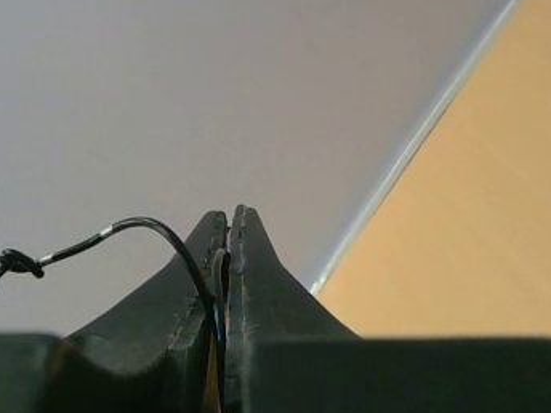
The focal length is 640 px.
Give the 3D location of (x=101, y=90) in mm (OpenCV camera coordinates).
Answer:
(-200, -134, 712)

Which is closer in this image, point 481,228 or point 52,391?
point 52,391

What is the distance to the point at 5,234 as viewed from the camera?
2.566 ft

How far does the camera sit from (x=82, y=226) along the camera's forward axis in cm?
78.8

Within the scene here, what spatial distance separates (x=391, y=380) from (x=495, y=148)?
0.606 meters

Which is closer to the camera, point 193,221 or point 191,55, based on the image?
point 191,55

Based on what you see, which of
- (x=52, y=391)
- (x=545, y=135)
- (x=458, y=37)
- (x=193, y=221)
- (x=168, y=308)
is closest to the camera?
(x=52, y=391)

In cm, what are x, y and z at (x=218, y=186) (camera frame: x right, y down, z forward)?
(-7.1, -2.6, 78.2)

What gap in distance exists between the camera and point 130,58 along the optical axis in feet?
2.292

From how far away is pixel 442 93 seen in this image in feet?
2.438

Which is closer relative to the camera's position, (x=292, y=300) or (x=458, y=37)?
(x=292, y=300)

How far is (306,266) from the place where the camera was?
0.847 meters

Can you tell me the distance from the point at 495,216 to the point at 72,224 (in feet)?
1.635

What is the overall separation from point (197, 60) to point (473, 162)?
0.319 meters

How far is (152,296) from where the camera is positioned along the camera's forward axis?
9.4cm

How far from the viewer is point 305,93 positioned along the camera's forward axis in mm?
739

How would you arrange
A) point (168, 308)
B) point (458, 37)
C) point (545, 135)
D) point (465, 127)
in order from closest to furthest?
point (168, 308), point (545, 135), point (465, 127), point (458, 37)

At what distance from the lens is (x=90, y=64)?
69.7 centimetres

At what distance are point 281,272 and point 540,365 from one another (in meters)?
0.071

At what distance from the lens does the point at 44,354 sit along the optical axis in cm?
3.4

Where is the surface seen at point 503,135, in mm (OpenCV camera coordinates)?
(214, -68, 597)

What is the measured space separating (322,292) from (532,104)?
34.3cm

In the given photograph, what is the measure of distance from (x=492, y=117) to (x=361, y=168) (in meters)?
0.201
